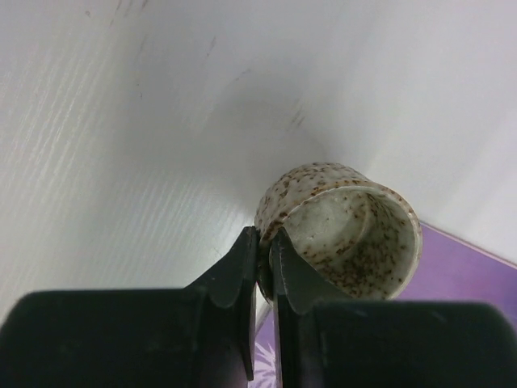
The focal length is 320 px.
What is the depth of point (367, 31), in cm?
16.2
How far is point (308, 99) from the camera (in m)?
0.167
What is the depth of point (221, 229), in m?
0.182
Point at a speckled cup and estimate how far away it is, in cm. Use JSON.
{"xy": [352, 228], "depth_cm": 16.6}
